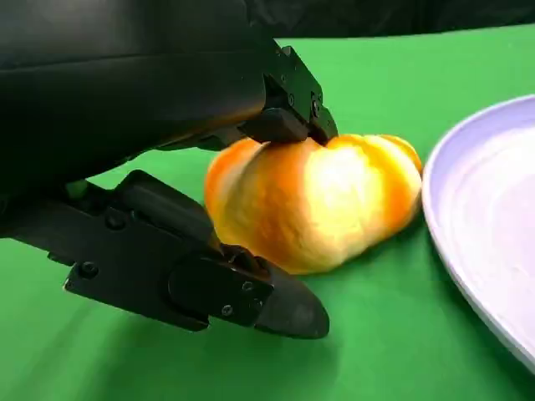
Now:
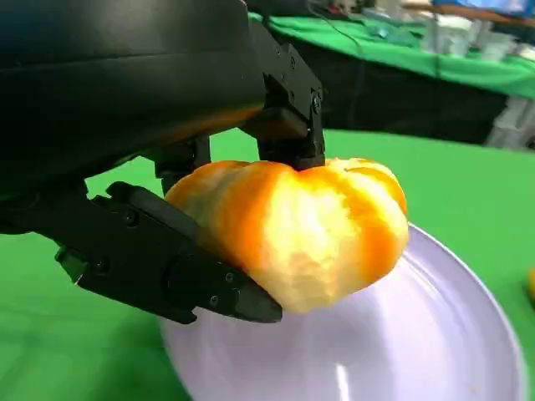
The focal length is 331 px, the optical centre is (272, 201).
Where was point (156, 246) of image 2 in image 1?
on the gripper
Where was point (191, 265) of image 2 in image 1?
on the gripper
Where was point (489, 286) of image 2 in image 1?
out of view
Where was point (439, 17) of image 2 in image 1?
out of view
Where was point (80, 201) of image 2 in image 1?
on the gripper
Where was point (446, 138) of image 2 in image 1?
out of view
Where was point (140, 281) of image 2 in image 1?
on the gripper
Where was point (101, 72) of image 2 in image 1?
on the gripper
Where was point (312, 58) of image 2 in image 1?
out of view
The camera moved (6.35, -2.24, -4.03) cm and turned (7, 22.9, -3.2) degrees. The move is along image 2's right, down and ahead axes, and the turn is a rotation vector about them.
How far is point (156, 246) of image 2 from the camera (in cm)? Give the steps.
Same point in image 1: it moves with the camera, so can't triangulate
Depth ≈ 8.8 cm
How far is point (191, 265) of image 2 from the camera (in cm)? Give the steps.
Same point in image 1: it moves with the camera, so can't triangulate
Depth ≈ 9.4 cm
